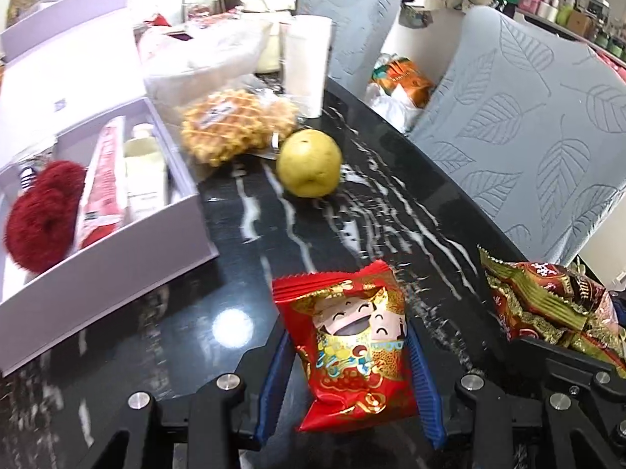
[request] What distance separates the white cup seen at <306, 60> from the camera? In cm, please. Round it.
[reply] 31
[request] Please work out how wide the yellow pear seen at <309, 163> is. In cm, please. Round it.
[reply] 5
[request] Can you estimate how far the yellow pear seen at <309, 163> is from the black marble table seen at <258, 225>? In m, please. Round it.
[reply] 0.06
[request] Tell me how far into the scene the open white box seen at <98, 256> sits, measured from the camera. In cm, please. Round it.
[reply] 14
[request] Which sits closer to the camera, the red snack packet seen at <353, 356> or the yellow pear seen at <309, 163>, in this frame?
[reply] red snack packet
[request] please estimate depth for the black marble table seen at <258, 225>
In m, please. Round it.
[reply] 0.23
